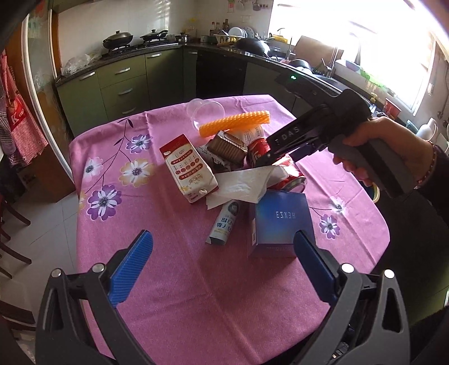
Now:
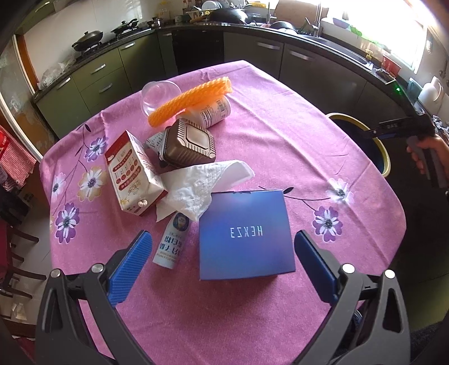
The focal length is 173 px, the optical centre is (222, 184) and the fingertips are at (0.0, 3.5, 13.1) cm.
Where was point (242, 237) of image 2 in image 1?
[284, 218]
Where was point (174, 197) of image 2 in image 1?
[230, 190]
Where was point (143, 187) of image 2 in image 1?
[205, 179]
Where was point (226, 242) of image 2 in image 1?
[274, 220]
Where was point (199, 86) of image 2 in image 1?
[247, 113]
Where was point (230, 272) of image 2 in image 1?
[277, 239]
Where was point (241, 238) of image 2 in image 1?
[283, 219]
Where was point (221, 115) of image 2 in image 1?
[256, 138]
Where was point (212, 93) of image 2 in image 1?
[258, 122]
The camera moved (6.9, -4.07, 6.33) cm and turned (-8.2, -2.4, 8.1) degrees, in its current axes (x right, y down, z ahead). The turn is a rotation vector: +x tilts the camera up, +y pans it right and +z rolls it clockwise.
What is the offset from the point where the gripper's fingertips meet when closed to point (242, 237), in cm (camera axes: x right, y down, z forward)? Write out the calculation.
In image 1: (284, 218)
Lens distortion: small
With the camera's turn undone = (284, 218) rotated by (8.2, 2.4, -8.1) degrees = (294, 184)
Parallax in y = 184 - 237 = -53 px
Pixels from centre = 184 - 184 = 0 px
Depth = (focal length * move down - pixels from centre * move ahead) / parallax = (173 * (-4.07) - 0 * 6.33) / (-53) = (-704.11 - 0) / (-53) = -704.11 / (-53) = 13.3 cm
Right of the camera = (x - centre x) * depth / focal length = (242 - 222) * 13.3 / 173 = 1.5 cm
Down from the camera = (y - centre y) * depth / focal length = (237 - 184) * 13.3 / 173 = 4.1 cm
Offset = (right, down, depth) - fingertips = (1.5, 4.1, 13.3) - (0.0, 3.5, 13.1) = (1.5, 0.6, 0.2) cm
Between the fingers? yes
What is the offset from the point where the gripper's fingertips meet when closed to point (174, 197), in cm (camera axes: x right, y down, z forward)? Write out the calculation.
In image 1: (230, 190)
Lens distortion: small
With the camera's turn undone = (230, 190) rotated by (8.2, 2.4, -8.1) degrees = (236, 164)
Parallax in x = 236 - 174 = 62 px
Pixels from centre = 236 - 222 = 14 px
Depth = (focal length * move right - pixels from centre * move ahead) / parallax = (173 * 6.9 - 14 * 6.33) / 62 = (1193.7 - 88.62) / 62 = 1105.08 / 62 = 17.8 cm
Right of the camera = (x - centre x) * depth / focal length = (174 - 222) * 17.8 / 173 = -4.9 cm
Down from the camera = (y - centre y) * depth / focal length = (197 - 184) * 17.8 / 173 = 1.3 cm
Offset = (right, down, depth) - fingertips = (-4.9, 1.3, 17.8) - (0.0, 3.5, 13.1) = (-4.9, -2.2, 4.7) cm
Between the fingers? no
